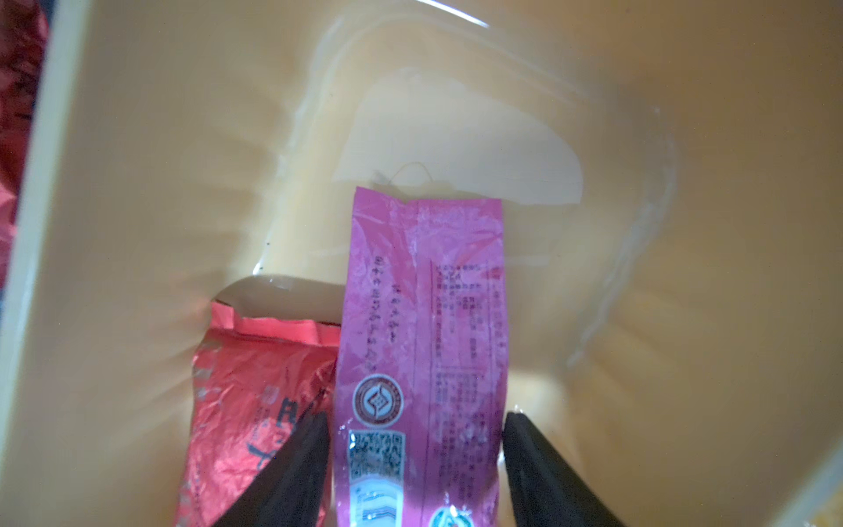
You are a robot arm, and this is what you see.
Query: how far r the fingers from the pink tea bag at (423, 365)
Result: 21 mm
